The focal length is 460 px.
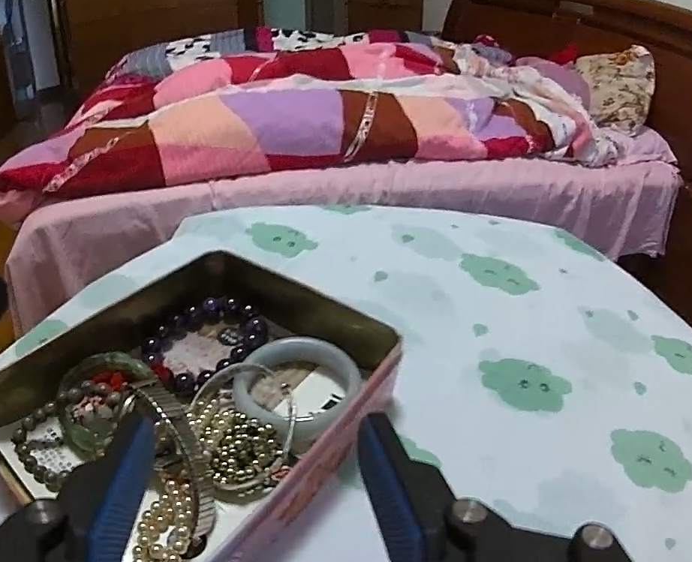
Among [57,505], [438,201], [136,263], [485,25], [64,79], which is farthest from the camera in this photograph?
[64,79]

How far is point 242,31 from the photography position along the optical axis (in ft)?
6.20

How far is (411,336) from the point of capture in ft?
1.03

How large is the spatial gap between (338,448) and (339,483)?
2.4 cm

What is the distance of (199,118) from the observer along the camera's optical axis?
2.824 feet

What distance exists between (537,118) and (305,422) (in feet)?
4.09

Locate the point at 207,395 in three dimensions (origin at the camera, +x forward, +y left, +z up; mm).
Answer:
(239, 75, -63)

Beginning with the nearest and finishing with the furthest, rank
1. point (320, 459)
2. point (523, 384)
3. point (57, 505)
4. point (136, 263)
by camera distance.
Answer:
point (57, 505) < point (320, 459) < point (523, 384) < point (136, 263)

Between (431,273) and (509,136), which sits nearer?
(431,273)

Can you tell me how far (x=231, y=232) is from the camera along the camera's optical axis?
0.40 m

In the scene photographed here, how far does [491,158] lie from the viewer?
1.08 meters

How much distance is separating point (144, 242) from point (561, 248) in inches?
27.82

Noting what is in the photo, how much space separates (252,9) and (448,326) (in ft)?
10.06

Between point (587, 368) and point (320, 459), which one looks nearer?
point (320, 459)

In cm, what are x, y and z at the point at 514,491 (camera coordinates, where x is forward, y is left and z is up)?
(21.8, -9.6, -10.9)

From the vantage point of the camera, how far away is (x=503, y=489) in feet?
0.72

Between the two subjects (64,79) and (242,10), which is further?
(64,79)

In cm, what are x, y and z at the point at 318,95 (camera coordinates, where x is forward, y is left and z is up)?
(96.1, 4.7, 40.9)

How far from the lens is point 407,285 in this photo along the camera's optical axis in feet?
1.17

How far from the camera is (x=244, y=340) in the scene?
0.924 ft

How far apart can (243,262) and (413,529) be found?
0.803 ft

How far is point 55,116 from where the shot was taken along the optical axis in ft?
10.55

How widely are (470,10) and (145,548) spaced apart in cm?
294.4
